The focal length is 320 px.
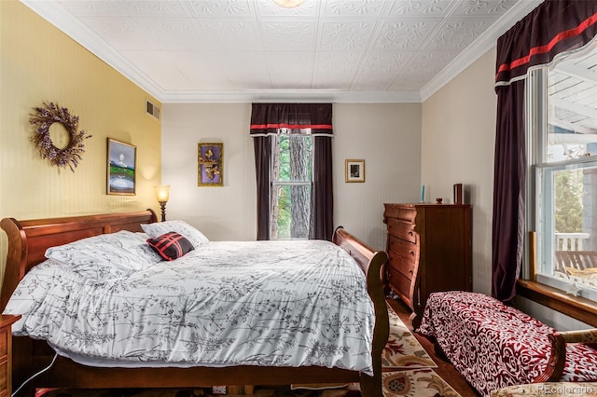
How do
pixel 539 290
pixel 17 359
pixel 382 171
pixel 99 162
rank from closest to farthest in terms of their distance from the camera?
pixel 17 359
pixel 539 290
pixel 99 162
pixel 382 171

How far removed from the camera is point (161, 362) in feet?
6.01

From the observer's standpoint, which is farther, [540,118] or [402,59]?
[402,59]

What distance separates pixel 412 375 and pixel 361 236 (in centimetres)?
229

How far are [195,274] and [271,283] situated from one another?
1.76 ft

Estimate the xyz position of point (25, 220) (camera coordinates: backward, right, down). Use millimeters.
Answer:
(-2119, -1835, 147)

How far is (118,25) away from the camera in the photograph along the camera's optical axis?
2641mm

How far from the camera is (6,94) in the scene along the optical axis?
6.65 feet

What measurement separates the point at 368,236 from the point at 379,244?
0.63 feet

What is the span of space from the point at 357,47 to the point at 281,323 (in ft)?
8.54

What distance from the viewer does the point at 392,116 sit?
446 centimetres

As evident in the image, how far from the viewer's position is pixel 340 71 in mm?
3617

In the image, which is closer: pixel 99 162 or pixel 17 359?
pixel 17 359

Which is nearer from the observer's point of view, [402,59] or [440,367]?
[440,367]

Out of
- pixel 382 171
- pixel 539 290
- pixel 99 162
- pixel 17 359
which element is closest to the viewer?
pixel 17 359

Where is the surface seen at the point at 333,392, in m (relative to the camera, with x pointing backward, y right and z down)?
(-2.11, 0.23, 1.30)

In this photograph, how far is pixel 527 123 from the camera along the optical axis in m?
2.42

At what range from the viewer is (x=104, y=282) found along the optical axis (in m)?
1.91

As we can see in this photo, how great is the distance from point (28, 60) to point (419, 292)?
3734 millimetres

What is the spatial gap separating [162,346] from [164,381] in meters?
0.27

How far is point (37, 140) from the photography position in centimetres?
224

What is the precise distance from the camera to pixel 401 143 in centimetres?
446

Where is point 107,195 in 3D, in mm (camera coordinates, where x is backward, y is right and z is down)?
(-3080, -1864, -32)
